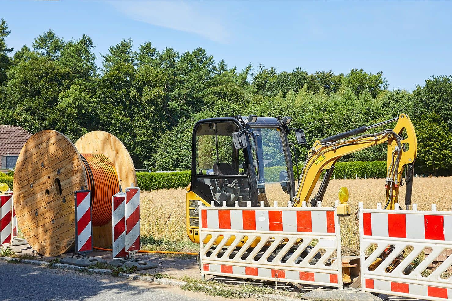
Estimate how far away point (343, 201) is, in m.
5.949
